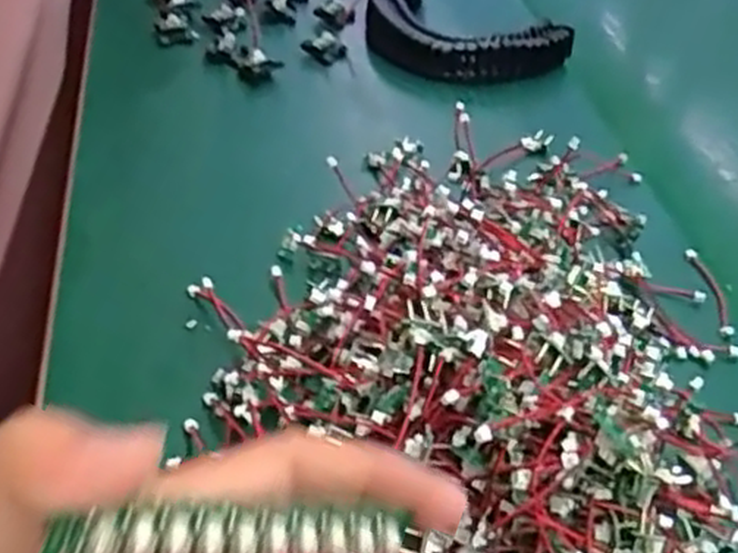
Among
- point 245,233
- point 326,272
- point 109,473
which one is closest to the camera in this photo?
point 109,473

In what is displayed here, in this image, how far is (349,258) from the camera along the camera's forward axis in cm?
39.5

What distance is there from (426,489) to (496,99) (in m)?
0.36

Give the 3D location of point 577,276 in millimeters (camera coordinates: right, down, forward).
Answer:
(85, 0, 356)

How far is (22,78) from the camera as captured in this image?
2.008 feet

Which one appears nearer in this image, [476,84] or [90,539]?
[90,539]

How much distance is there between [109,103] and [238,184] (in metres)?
0.11

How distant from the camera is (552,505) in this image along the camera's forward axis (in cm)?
29.6

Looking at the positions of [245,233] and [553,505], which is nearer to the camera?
[553,505]

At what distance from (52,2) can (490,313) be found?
0.42 m

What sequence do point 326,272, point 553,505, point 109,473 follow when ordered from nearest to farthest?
1. point 109,473
2. point 553,505
3. point 326,272

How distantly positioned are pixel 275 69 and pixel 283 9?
0.08 meters

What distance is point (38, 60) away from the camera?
602mm

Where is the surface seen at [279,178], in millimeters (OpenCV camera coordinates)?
(-50, -56, 494)

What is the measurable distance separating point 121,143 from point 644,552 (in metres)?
0.38

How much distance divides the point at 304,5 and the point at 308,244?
0.26m

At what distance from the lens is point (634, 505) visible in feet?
0.98

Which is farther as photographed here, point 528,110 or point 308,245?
point 528,110

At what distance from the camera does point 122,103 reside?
539 millimetres

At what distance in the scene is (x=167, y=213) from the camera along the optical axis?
19.59 inches

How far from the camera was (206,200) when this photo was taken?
1.646 feet

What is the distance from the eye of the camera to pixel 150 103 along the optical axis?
53.5 cm

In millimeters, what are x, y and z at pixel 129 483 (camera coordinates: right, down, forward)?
(-45, 39, 169)
